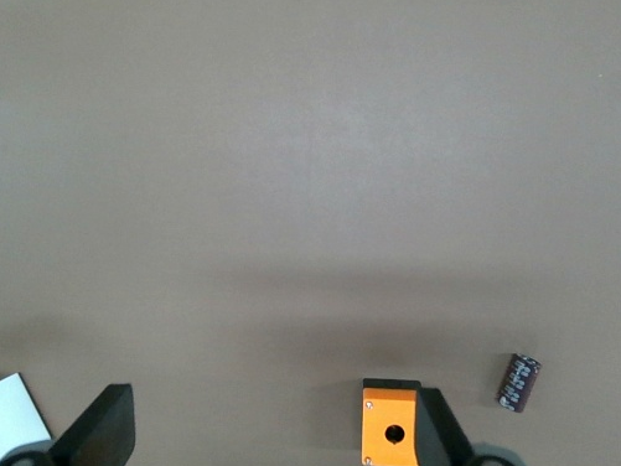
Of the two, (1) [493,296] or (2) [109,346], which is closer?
(1) [493,296]

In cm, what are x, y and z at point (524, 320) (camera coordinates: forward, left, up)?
(57.3, -25.6, -10.4)

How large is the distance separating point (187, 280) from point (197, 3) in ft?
1.126

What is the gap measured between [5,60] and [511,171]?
64.8 cm

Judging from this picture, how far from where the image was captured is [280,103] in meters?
0.579

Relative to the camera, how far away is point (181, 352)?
2.031 feet

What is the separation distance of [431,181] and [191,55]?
33.1 centimetres

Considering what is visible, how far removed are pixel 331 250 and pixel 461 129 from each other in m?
0.211

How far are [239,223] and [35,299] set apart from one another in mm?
297

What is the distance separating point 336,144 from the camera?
0.576 meters

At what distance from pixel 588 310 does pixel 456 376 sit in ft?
0.567

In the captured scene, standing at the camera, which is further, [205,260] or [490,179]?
[205,260]

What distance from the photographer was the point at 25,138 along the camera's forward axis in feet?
2.017

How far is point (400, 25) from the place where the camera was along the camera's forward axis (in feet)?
1.828

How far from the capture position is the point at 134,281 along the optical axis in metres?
0.617

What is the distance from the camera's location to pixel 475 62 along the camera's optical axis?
553mm

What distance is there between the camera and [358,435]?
1.987 feet

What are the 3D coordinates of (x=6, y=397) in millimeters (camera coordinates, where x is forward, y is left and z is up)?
(607, 386, -209)

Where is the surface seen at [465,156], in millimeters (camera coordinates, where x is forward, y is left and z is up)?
(563, -183, 90)

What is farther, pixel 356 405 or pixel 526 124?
pixel 356 405

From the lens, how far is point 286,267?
596 mm
